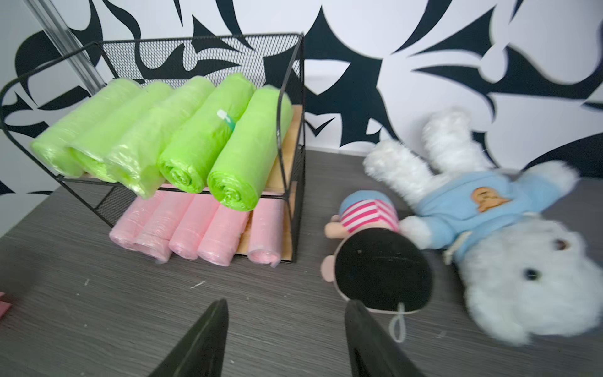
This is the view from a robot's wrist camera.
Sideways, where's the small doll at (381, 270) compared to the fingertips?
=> 99 mm to the right.
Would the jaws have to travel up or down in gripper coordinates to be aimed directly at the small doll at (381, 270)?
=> Down.
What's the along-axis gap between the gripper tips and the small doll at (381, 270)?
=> 108 mm.
